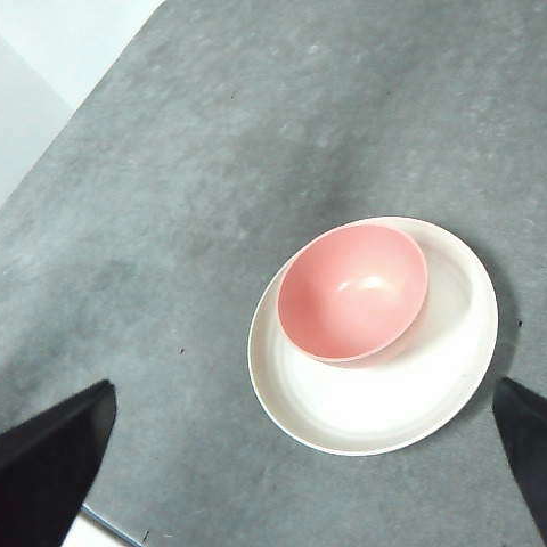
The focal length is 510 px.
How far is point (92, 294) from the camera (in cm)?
60.2
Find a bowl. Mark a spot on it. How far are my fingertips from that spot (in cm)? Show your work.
Where the fingertips would meet: at (308, 395), depth ≈ 12.3 cm
Bowl: at (352, 291), depth ≈ 44.7 cm
Forward = object depth − fingertip depth = 44.7 − 12.3 = 32.4 cm
Right of the fingertips ≈ 4.1 cm
Down from the fingertips ≈ -1.3 cm
Distance = √(forward² + right² + down²) = √(32.4² + 4.1² + (-1.3)²) = 32.7 cm
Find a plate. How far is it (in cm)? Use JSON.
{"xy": [409, 399], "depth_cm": 37.2}
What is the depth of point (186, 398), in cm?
46.5
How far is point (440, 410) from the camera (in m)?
0.349
